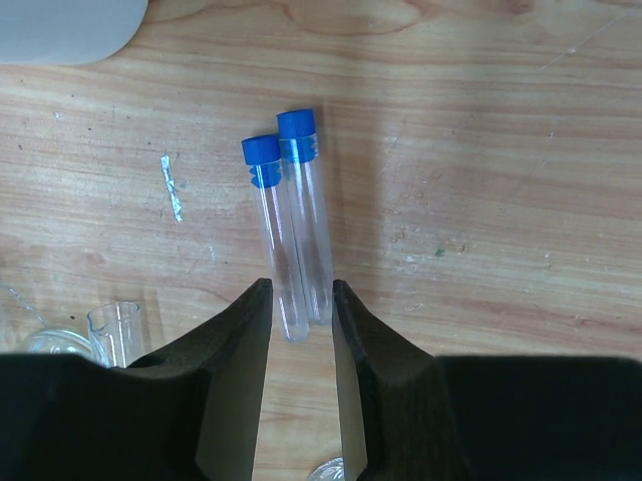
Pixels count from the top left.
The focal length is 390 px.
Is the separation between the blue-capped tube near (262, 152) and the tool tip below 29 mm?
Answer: Nope
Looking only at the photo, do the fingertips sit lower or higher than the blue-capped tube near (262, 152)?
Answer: Lower
